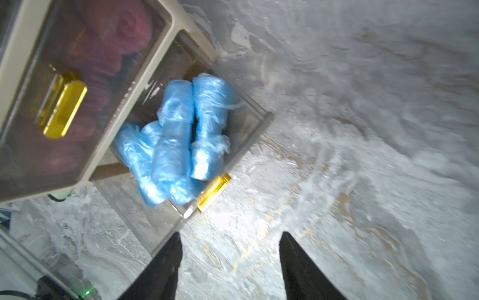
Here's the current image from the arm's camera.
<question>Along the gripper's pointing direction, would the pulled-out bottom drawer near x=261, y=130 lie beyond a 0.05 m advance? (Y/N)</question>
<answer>Y</answer>
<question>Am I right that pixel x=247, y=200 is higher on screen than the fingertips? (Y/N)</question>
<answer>Y</answer>
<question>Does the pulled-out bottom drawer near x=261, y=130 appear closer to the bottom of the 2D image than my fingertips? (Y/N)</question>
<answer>N</answer>
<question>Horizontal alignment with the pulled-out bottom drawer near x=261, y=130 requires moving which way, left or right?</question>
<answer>right</answer>
